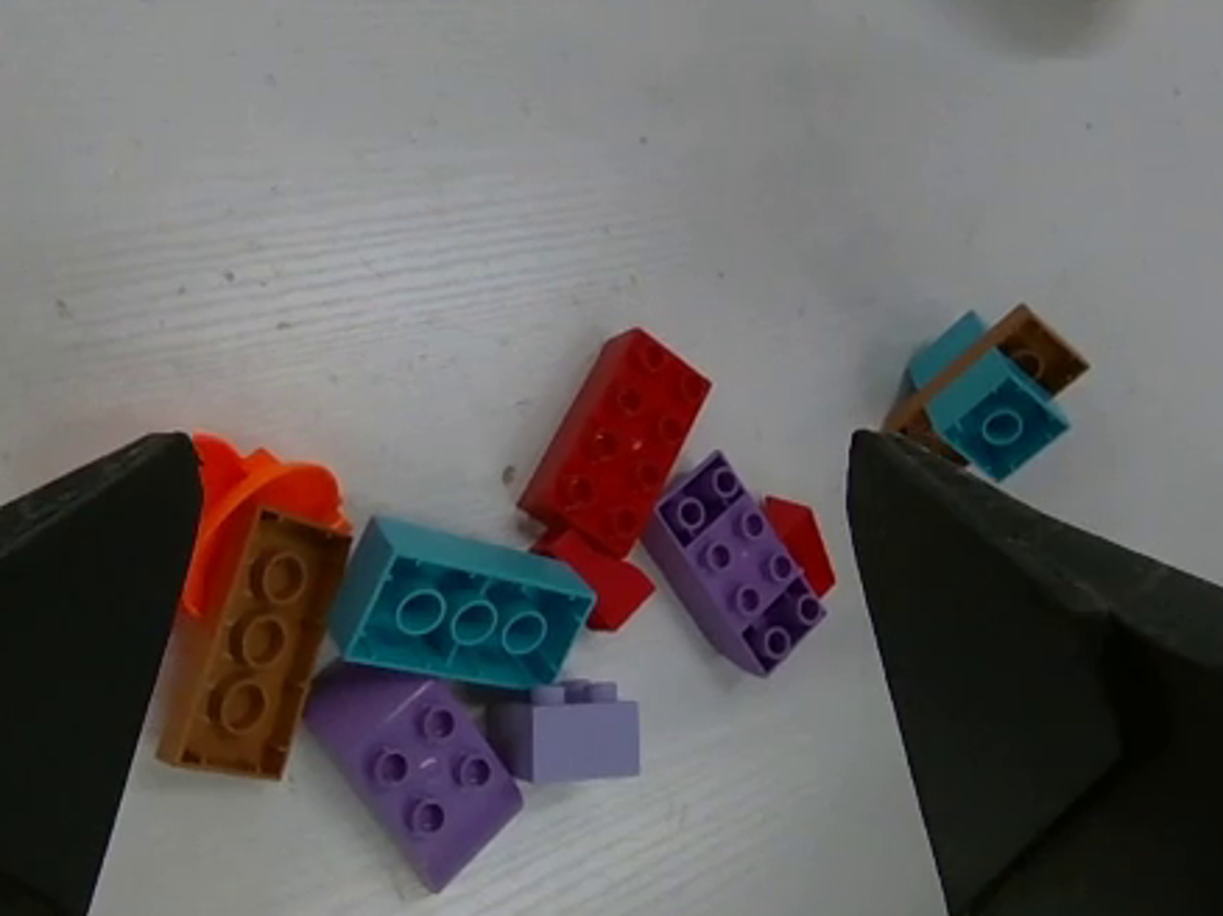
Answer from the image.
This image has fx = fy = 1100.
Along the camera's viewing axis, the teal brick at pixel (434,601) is 0.28 m out.
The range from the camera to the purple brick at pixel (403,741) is 0.28 m.
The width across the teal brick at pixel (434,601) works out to 0.04 m.
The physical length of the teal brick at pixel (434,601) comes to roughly 0.07 m.
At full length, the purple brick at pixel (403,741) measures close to 0.06 m.
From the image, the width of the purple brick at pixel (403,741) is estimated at 0.03 m.
